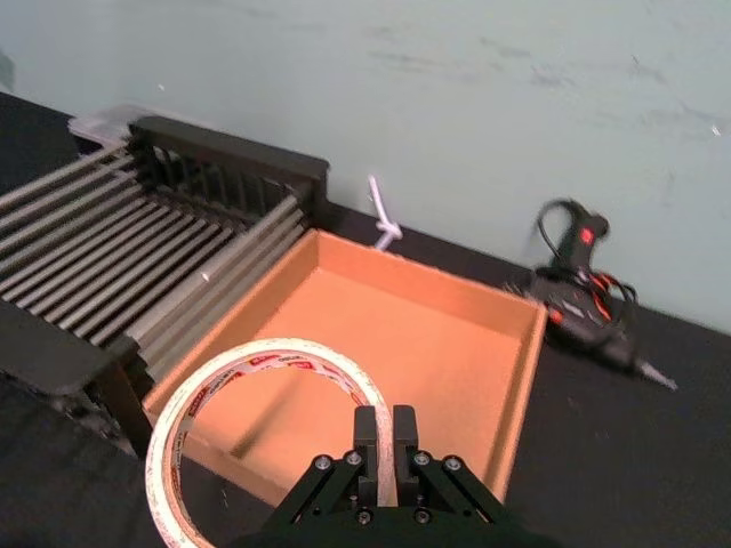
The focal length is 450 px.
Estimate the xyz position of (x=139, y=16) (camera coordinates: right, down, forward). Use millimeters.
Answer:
(-256, -297, 499)

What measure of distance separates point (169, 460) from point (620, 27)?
1.198 feet

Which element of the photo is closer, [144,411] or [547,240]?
[144,411]

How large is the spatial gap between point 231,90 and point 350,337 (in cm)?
32.2

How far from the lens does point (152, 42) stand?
0.511 m

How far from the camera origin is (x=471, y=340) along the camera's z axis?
1.161 feet

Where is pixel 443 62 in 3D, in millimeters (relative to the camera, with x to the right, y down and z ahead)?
(62, -179, 366)

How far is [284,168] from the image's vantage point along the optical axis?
0.376 metres

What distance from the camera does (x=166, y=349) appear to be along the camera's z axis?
0.876 feet

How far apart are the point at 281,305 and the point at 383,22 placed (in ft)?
0.820

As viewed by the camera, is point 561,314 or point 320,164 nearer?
point 561,314

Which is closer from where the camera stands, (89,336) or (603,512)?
(603,512)

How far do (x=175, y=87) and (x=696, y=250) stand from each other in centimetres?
56.3

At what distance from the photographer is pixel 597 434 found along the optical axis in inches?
11.72

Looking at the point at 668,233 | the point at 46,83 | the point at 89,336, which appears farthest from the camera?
the point at 46,83

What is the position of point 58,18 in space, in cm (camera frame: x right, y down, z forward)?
(-39.3, -33.3, 56.7)

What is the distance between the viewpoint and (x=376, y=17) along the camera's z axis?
1.222 ft

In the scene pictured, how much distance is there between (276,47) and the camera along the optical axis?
435mm

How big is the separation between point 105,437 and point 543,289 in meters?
0.318

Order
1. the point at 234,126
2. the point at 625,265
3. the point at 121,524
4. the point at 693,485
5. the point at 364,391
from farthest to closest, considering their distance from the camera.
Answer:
the point at 234,126, the point at 625,265, the point at 693,485, the point at 121,524, the point at 364,391

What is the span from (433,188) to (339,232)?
10.3 centimetres

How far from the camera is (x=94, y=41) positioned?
55.9cm

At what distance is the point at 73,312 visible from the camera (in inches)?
13.90
